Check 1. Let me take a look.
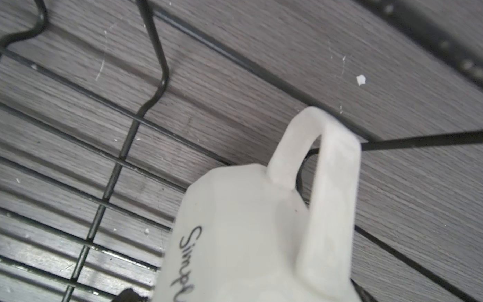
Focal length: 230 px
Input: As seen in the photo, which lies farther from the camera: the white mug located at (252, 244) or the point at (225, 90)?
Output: the point at (225, 90)
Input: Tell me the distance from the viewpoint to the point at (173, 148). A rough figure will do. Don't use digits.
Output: sixteen centimetres
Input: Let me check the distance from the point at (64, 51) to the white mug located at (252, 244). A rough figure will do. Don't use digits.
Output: sixteen centimetres
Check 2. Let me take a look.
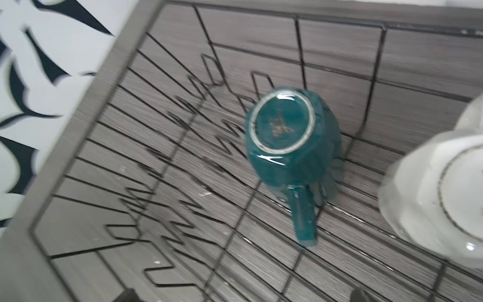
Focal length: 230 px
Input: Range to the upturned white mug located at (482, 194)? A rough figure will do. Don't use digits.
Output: eleven centimetres
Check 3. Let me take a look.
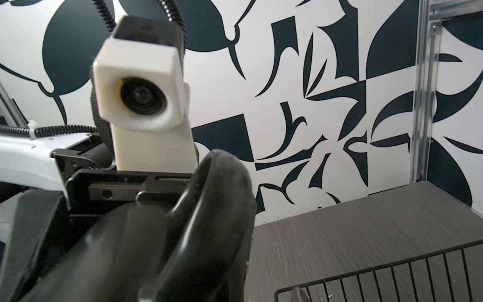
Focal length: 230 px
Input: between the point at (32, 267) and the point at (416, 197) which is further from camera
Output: the point at (416, 197)
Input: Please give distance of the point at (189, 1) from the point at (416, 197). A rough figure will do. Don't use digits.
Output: seventy-one centimetres
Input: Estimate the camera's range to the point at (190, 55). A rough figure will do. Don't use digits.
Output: fifty-seven centimetres
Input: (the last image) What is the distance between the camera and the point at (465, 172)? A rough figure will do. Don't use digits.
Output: fifty-five centimetres
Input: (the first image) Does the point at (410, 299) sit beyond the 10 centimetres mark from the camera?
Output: yes
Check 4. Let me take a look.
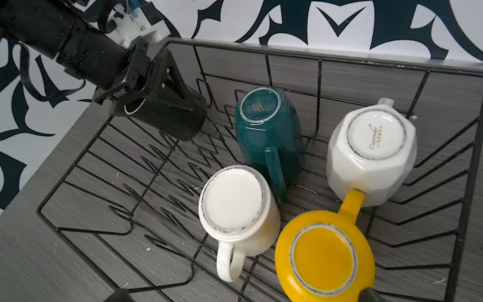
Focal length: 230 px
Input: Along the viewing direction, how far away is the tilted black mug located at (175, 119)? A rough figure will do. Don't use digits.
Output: thirty-five centimetres
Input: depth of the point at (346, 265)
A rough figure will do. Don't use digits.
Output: seventeen centimetres
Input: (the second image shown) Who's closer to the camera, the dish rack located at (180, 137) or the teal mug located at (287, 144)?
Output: the teal mug
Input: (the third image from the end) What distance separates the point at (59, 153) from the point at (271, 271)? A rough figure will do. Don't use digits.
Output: fifty-two centimetres
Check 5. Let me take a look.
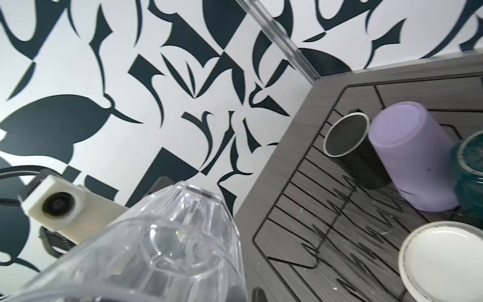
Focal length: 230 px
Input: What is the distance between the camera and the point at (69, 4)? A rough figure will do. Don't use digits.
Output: fifty-eight centimetres
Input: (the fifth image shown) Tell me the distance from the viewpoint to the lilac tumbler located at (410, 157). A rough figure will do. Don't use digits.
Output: twenty-six centimetres
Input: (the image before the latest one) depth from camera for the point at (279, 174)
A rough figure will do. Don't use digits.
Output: twenty-six centimetres
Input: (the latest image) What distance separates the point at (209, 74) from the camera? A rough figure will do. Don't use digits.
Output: seventy-two centimetres
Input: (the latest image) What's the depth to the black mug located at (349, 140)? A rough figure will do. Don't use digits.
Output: thirty-six centimetres
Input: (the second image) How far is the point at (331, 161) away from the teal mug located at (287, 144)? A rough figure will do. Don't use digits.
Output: four centimetres
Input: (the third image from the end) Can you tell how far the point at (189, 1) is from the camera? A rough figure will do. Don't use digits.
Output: fifty-four centimetres
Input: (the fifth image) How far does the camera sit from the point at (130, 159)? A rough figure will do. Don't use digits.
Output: sixty-seven centimetres
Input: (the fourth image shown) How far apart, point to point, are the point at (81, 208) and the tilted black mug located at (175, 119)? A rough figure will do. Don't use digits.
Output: twenty-eight centimetres
